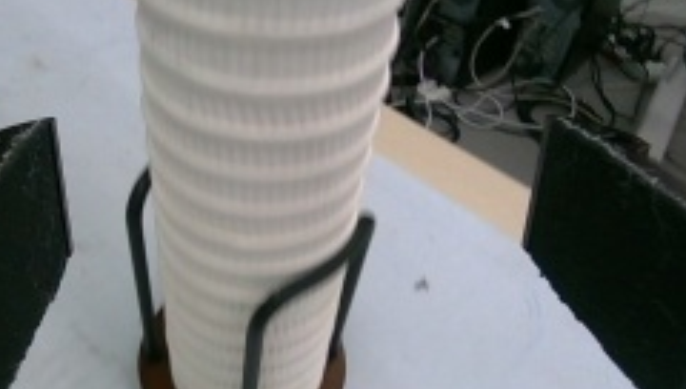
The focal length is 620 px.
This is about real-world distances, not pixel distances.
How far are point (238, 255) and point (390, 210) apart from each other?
23.3cm

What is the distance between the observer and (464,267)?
0.401m

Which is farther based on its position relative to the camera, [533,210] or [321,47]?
[321,47]

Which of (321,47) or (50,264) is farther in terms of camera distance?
(321,47)

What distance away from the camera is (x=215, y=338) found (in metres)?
0.240

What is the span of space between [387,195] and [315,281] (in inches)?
8.93

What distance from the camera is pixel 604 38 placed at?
73.57 inches

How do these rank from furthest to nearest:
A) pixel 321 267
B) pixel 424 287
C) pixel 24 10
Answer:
pixel 24 10
pixel 424 287
pixel 321 267

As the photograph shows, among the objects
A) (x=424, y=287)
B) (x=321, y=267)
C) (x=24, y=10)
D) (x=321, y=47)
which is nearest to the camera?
(x=321, y=47)

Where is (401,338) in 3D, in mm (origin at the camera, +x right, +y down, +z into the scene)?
(31, 80, 356)

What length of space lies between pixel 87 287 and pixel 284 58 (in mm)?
249

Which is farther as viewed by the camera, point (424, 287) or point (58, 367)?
point (424, 287)

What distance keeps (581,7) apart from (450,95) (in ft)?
1.199

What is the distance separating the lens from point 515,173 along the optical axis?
58.98 inches

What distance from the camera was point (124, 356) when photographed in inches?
12.55

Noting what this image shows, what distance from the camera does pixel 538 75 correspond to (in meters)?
1.751

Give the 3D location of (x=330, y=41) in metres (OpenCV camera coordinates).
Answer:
(-0.004, -0.038, 0.156)

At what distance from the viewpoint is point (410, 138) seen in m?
0.508

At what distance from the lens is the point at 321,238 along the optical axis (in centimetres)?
21.0

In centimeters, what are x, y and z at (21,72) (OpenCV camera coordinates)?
(-26.6, -10.1, 48.0)

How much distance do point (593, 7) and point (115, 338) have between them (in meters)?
1.592

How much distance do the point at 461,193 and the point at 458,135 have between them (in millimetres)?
1125

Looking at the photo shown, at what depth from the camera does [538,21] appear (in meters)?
1.673
